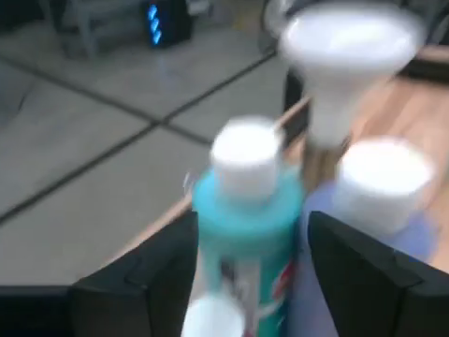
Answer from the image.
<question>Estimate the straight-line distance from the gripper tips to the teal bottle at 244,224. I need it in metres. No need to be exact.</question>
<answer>0.01</answer>
